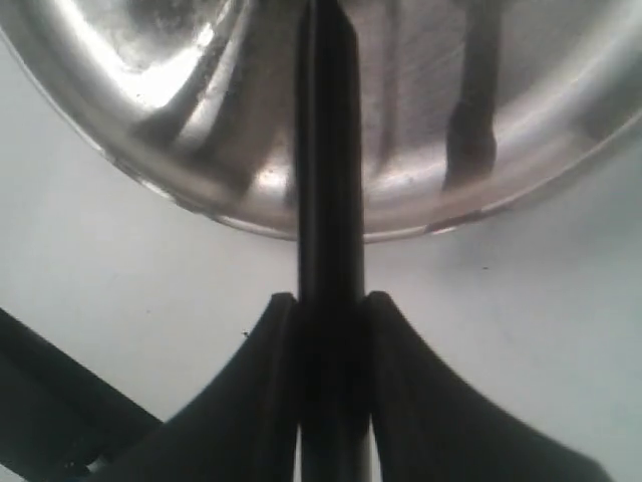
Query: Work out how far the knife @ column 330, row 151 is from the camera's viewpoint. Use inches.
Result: 4.0 inches
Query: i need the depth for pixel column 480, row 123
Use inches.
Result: 6.5 inches
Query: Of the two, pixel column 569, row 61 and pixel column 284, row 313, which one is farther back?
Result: Pixel column 569, row 61
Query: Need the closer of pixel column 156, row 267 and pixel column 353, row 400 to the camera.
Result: Pixel column 353, row 400
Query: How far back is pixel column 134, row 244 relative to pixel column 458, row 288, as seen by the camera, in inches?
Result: 1.4 inches
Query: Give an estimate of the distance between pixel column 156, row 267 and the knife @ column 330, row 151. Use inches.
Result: 5.6 inches
